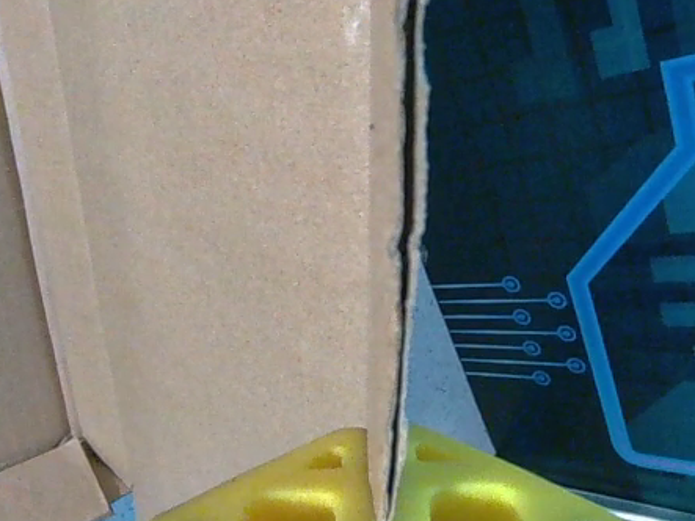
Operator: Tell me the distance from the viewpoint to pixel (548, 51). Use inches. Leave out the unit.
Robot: 16.9
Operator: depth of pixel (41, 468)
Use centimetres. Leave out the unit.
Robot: 28.8
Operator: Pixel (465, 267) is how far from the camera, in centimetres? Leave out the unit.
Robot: 58.1
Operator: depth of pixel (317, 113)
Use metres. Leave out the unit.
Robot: 0.126
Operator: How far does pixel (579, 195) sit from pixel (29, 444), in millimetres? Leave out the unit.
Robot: 403
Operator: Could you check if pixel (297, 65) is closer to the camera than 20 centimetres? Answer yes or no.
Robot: Yes.
